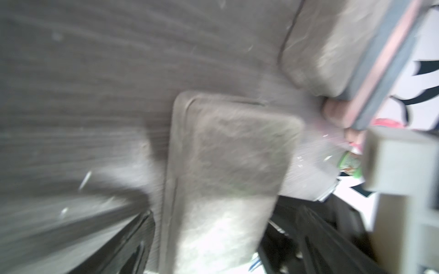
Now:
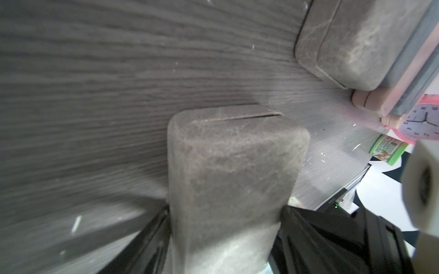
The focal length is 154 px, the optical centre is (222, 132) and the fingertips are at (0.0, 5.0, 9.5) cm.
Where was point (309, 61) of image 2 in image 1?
[290, 67]
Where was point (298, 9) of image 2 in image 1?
[282, 28]
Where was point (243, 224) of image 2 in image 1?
[237, 195]
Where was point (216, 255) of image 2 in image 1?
[210, 222]
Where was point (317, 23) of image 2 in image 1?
[296, 39]
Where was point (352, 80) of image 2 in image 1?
[321, 85]
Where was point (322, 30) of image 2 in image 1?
[299, 44]
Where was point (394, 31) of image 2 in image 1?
[348, 51]
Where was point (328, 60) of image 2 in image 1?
[304, 64]
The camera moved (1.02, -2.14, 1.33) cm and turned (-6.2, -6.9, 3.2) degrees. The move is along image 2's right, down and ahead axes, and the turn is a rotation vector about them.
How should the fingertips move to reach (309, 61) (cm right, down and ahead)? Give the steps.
In image 1: (290, 67)
Lens distortion: small
Without the rotation = (290, 67) rotated by (6.2, 6.9, -3.2) degrees = (314, 36)
Shift in y = 36 - 61 = -25 px
Pixels from centre = 36 - 132 = -96 px
Depth = (focal length * move down - pixels from centre * move ahead) / shift = (154 * (-2.14) - (-96) * 1.33) / (-25) = (-329.56 - (-127.68)) / (-25) = -201.88 / (-25) = 8.1 cm
Right of the camera ≈ 4.5 cm
Down from the camera ≈ -3.5 cm
From the fingertips = (right, down, depth) - fingertips = (4.5, -3.5, 8.1) - (0.0, 5.0, 9.5) = (4.5, -8.5, -1.4) cm
Is that point where the fingertips would close? no
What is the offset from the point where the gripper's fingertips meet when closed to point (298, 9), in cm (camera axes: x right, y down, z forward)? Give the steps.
In image 1: (282, 28)
Lens distortion: small, but non-square pixels can throw off triangulation
Estimated depth ≈ 7.8 cm
Right of the camera ≈ 3.8 cm
Down from the camera ≈ -5.8 cm
From the fingertips = (right, down, depth) - fingertips = (3.8, -5.8, 7.8) - (0.0, 5.0, 9.5) = (3.8, -10.8, -1.7) cm
Is that point where the fingertips would close? no
